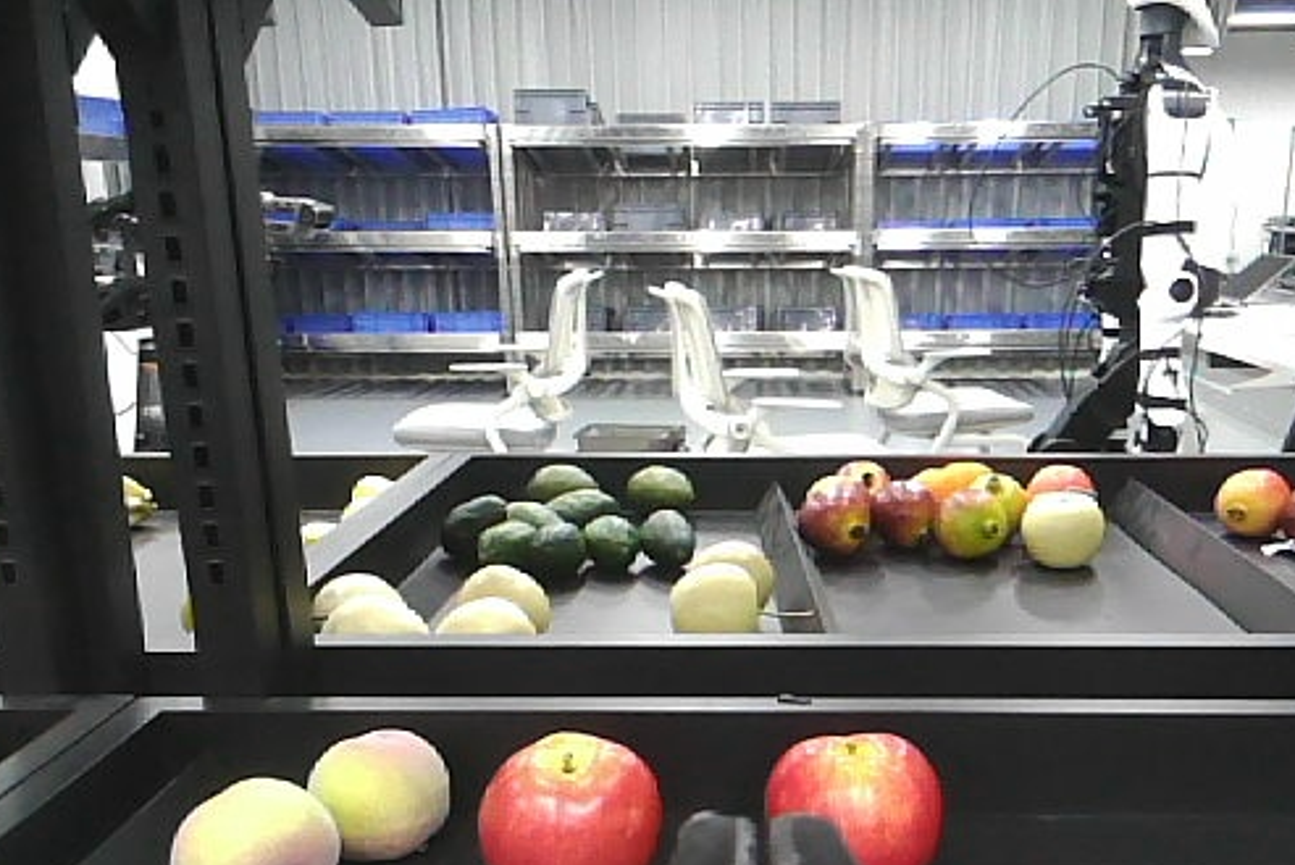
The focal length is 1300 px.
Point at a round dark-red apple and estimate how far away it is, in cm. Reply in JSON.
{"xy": [873, 784], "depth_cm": 68.8}
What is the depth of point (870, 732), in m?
0.80
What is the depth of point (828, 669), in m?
0.91
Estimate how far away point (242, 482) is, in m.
0.81
